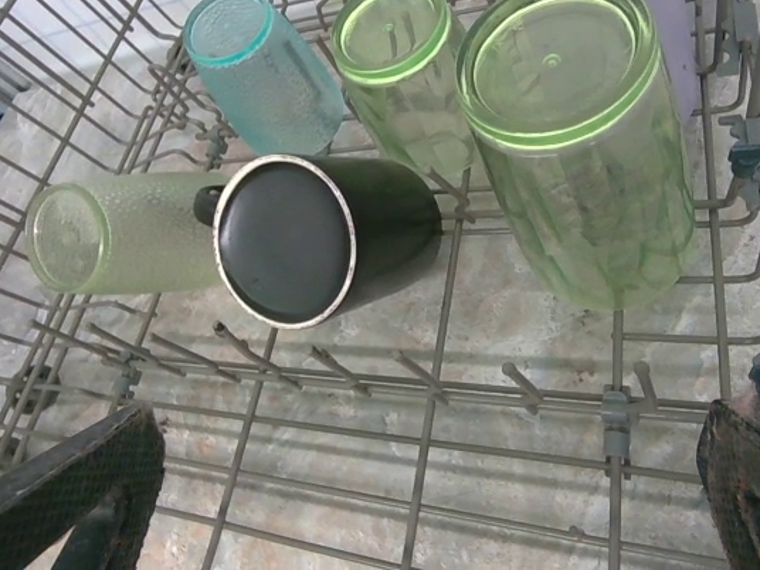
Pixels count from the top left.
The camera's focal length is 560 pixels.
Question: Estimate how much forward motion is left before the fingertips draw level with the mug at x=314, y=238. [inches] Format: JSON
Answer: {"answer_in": 5.8}

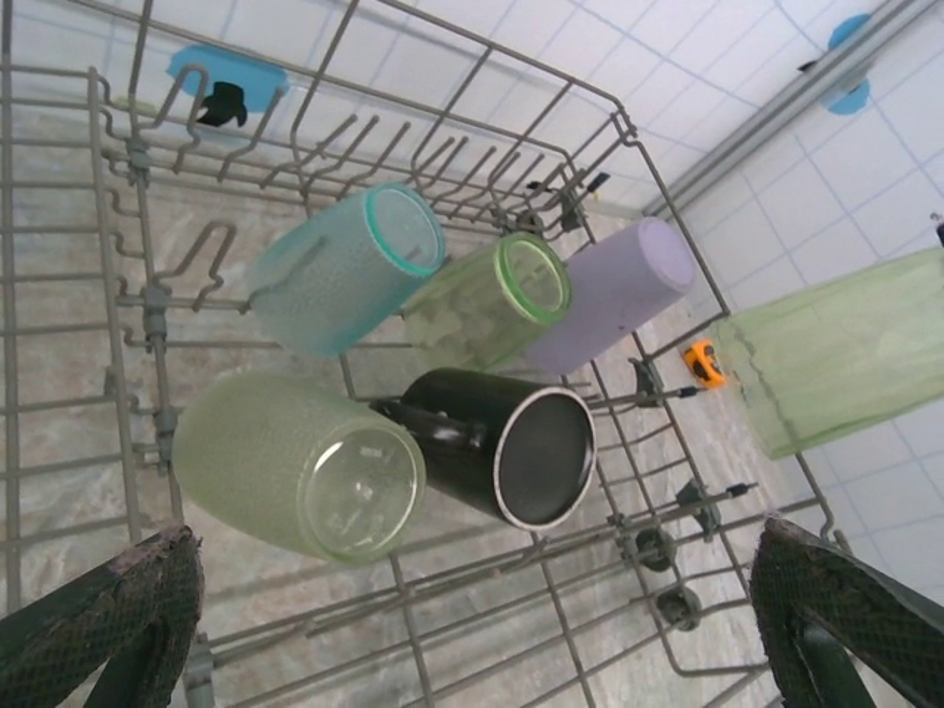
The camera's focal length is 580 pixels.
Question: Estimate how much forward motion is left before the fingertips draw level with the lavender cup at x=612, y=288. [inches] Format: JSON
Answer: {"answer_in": 12.2}

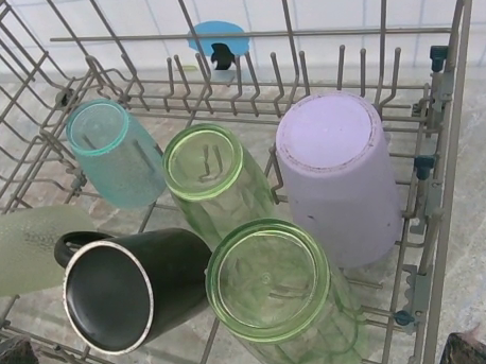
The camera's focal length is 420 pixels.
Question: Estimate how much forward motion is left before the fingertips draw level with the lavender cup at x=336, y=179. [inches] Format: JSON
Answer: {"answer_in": 5.7}

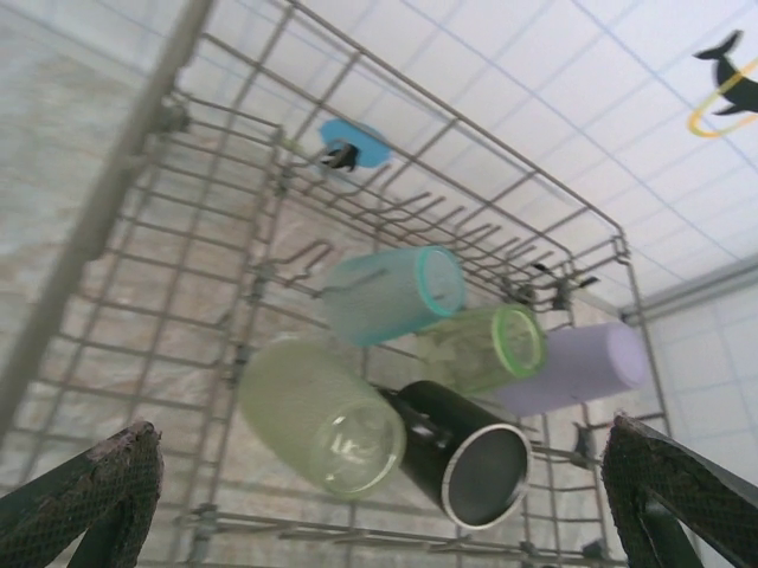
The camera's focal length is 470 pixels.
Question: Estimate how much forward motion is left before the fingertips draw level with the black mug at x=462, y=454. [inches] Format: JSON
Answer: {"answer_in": 6.2}

